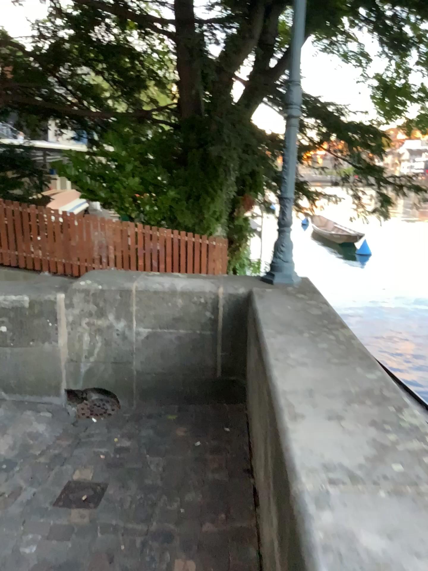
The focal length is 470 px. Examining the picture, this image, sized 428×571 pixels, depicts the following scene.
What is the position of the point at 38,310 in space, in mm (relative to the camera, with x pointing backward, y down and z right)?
(-3053, 198, -1127)

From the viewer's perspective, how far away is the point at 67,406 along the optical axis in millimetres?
3053

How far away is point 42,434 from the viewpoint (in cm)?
270

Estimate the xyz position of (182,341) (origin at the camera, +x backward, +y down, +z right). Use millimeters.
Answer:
(-3055, 399, -195)

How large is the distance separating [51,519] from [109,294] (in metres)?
1.37

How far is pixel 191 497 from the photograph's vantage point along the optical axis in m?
2.17

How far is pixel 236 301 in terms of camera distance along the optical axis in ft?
9.66

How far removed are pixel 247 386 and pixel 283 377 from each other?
3.23ft

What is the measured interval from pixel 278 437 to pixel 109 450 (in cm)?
150

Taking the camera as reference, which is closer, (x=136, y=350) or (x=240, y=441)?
(x=240, y=441)

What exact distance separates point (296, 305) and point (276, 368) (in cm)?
85

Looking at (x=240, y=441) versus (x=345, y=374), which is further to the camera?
(x=240, y=441)

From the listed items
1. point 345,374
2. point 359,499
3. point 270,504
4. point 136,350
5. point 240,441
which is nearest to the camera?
point 359,499

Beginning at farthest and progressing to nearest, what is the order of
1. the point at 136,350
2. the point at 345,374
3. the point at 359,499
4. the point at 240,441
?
the point at 136,350 > the point at 240,441 > the point at 345,374 > the point at 359,499

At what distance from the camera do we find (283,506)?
1.19 meters

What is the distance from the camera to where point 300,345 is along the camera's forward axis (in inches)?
78.9

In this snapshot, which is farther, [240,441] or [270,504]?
[240,441]

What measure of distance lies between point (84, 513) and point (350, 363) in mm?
1302

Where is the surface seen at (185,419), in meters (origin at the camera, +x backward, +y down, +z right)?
(-2.92, 0.86, -0.17)

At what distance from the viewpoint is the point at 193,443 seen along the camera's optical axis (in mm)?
2639

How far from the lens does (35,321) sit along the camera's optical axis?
10.0 feet

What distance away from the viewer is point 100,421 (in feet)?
9.50

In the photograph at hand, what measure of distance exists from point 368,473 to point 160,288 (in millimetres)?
2044
